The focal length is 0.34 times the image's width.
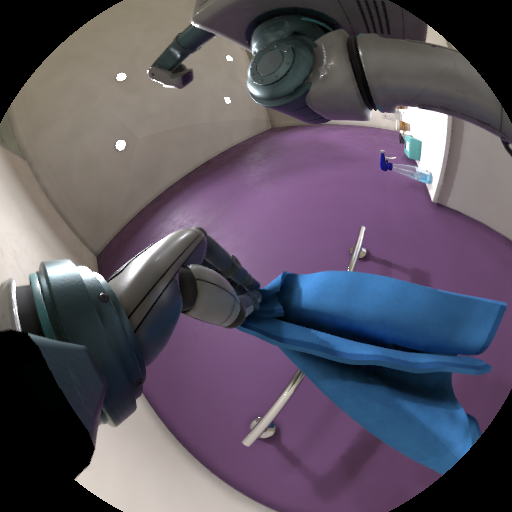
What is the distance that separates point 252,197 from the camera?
2.387ft

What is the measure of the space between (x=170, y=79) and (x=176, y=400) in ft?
2.463

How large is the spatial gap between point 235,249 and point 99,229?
1243 millimetres

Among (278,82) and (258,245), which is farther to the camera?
(258,245)

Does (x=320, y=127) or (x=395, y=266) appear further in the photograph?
(x=320, y=127)

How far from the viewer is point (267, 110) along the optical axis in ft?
6.292

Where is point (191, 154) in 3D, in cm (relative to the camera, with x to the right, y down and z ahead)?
(-62.4, -98.2, 140.4)

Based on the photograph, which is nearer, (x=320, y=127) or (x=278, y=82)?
(x=278, y=82)

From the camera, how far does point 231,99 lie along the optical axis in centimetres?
144.4

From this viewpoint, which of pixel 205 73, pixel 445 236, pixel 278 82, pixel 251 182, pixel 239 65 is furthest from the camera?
pixel 239 65

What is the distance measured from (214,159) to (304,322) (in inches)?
68.85

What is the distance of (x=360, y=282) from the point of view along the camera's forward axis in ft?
0.396

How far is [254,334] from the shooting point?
13.3cm

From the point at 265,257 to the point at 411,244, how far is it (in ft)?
1.429

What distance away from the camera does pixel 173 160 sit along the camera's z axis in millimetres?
1288

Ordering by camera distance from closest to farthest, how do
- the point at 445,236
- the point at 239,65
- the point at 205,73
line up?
the point at 445,236, the point at 205,73, the point at 239,65

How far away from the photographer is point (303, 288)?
164 mm

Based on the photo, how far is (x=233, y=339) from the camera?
1.147 feet

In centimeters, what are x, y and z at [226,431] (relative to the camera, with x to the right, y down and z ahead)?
(-5.7, 34.2, 21.1)

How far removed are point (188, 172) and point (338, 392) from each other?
1.787m

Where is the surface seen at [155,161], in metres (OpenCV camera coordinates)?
(-0.859, -0.808, 1.160)

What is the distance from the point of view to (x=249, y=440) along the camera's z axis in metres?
0.151

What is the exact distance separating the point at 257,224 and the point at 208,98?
5.743 feet
